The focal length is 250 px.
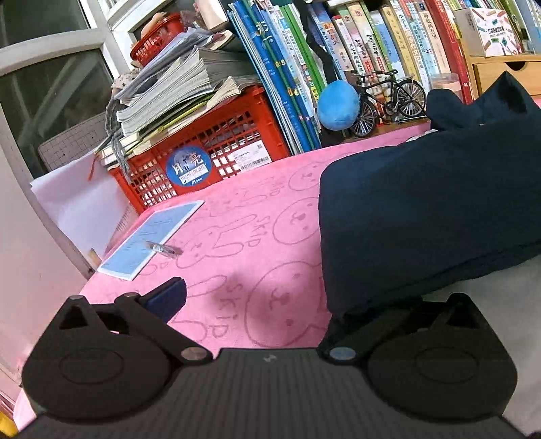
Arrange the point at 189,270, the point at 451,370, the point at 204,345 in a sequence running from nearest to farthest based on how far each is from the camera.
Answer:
the point at 451,370 < the point at 204,345 < the point at 189,270

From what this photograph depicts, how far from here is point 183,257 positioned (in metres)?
0.283

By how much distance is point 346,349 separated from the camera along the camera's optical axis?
2.41 inches

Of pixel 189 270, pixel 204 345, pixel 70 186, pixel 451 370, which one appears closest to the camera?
pixel 451 370

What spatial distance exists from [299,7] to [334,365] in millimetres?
438

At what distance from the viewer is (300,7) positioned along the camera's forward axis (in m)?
0.289

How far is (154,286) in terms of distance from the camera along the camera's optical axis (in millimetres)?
257

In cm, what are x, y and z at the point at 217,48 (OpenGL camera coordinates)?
(-8.0, 26.0, -31.4)

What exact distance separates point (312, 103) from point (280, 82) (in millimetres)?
60

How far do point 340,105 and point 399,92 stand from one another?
0.414ft

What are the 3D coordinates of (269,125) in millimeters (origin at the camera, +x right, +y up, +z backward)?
(0, 146, -370)

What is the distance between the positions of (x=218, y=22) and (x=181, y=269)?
0.363 metres

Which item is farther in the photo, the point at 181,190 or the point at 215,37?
the point at 181,190

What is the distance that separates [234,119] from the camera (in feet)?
1.221

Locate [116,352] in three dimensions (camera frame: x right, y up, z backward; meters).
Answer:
(-0.041, -0.036, -0.052)

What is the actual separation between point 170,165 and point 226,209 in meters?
0.181

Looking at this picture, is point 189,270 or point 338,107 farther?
point 338,107

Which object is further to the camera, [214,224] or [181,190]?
[181,190]

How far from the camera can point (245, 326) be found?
16.3cm

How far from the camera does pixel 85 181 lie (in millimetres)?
403

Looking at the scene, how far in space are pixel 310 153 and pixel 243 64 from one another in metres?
0.185

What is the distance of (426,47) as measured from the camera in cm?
29.1

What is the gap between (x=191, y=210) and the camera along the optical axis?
396 mm
